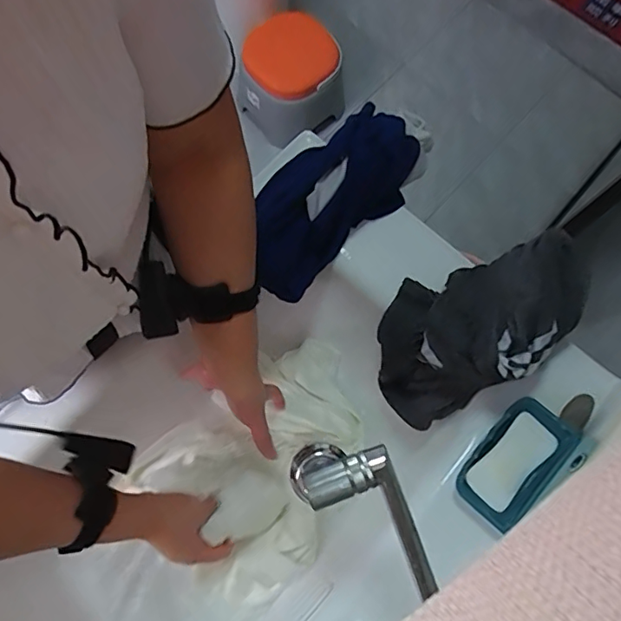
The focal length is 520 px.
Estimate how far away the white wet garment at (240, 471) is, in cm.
64.3
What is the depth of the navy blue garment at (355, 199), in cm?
59.7
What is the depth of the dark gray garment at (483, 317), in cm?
58.0
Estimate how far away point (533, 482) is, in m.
0.531
